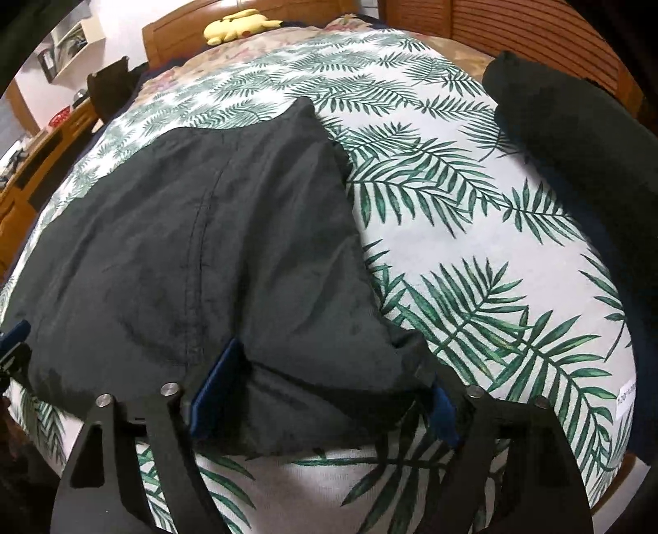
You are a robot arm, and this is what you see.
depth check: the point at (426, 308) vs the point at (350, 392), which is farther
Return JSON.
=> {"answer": "point at (426, 308)"}
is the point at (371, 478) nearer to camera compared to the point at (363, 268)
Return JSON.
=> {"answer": true}
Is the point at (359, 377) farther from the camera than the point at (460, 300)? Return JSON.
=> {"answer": false}
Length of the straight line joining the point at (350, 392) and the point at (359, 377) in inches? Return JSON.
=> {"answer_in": 0.3}
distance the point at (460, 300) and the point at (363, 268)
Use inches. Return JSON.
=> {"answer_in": 2.3}
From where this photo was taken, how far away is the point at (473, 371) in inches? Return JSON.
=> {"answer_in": 4.0}
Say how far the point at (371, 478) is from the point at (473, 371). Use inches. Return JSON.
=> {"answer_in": 2.7}
